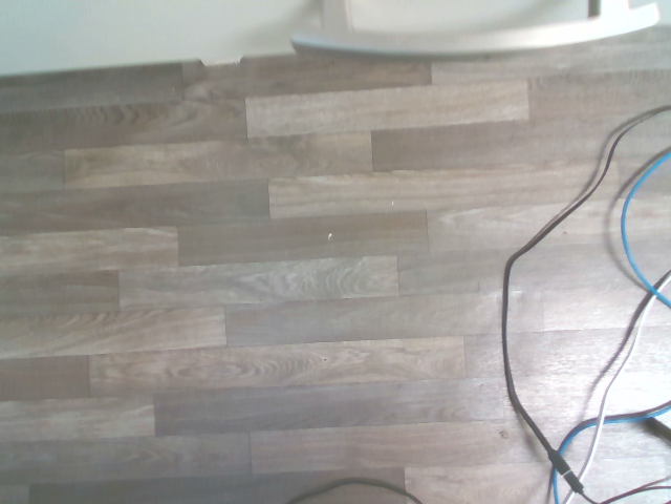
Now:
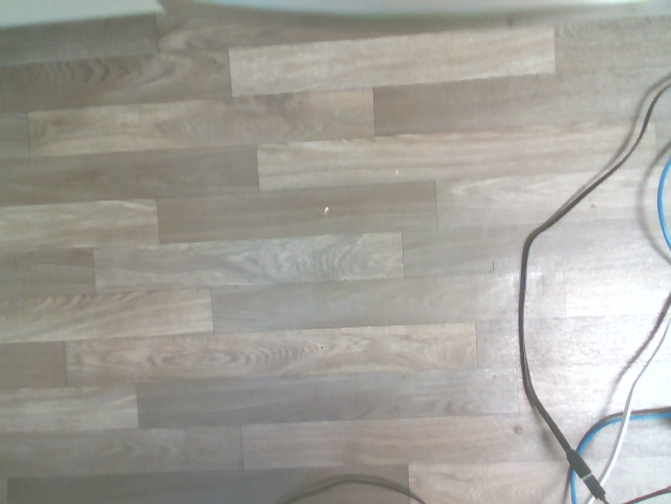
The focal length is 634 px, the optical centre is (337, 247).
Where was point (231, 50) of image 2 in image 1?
[247, 99]
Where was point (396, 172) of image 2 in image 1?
[392, 203]
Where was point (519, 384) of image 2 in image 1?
[504, 392]
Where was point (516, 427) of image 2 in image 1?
[502, 432]
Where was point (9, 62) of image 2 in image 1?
[49, 105]
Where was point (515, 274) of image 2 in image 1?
[498, 293]
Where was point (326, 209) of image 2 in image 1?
[330, 235]
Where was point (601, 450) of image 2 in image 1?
[579, 452]
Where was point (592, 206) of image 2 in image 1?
[565, 233]
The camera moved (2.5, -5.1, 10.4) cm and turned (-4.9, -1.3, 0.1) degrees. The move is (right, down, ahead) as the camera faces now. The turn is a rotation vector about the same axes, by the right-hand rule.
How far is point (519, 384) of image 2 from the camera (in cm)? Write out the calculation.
Same point in image 1: (504, 392)
Lens distortion: small
With the camera's turn undone = (504, 392) rotated by (4.9, 1.3, -0.1) degrees = (517, 336)
Shift in y = 336 − 384 = -48 px
Pixels from centre = 336 − 247 = 89 px
Depth = (focal length × move down − pixels from centre × move ahead) ÷ shift = (634 × (-5.1) − 89 × 10.4) ÷ (-48) = (-3233.4 − 925.6) ÷ (-48) = -4159 ÷ (-48) = 86.6 cm
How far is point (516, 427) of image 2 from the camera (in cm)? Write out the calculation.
Same point in image 1: (502, 432)
Lens distortion: small
With the camera's turn undone = (502, 432) rotated by (4.9, 1.3, -0.1) degrees = (514, 375)
Shift in y = 375 − 427 = -52 px
Pixels from centre = 375 − 247 = 128 px
Depth = (focal length × move down − pixels from centre × move ahead) ÷ shift = (634 × (-5.1) − 128 × 10.4) ÷ (-52) = (-3233.4 − 1331.2) ÷ (-52) = -4564.6 ÷ (-52) = 87.8 cm
